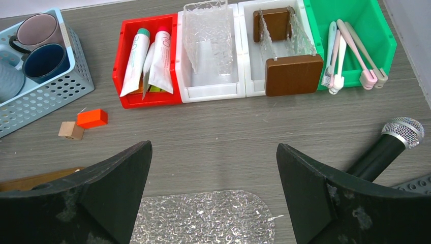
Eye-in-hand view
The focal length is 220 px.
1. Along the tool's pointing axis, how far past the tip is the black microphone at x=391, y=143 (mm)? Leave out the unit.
104
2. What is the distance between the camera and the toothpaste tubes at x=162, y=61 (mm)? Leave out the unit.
407
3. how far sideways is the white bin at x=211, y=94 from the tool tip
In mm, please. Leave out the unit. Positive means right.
-8
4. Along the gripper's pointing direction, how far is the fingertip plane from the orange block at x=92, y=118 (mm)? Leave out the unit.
202
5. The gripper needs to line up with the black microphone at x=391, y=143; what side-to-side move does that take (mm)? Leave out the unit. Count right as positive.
267
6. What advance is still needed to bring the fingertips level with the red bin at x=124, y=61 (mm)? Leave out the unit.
283
